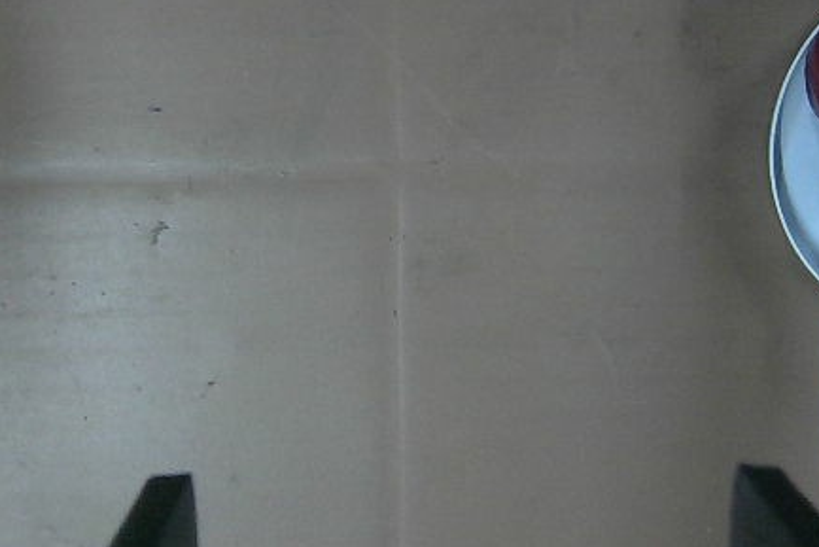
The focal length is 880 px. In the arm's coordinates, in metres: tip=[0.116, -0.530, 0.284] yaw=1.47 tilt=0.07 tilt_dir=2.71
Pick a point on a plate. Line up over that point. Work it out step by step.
Plate: pixel (816, 212)
Going straight down, the gripper lands at: (410, 269)
Gap right in the image ~ 0.200 m
Gap up in the image ~ 0.025 m
Image right, in the arm's axes = (cos(yaw), sin(yaw)) = (cos(1.47), sin(1.47)) = (0.101, 0.995)
Image up, in the arm's axes = (-sin(yaw), cos(yaw)) = (-0.995, 0.101)
Move = gap right * image right + gap up * image up = 0.200 * (0.101, 0.995) + 0.025 * (-0.995, 0.101) = (-0.005, 0.202) m
Target = tip + move = (0.116, -0.530) + (-0.005, 0.202) = (0.111, -0.328) m
Distance to move = sqrt((-0.005)**2 + 0.202**2) = 0.202 m
Lined up to begin with (within 0.02 m)? 0.202 >= 0.02, so no
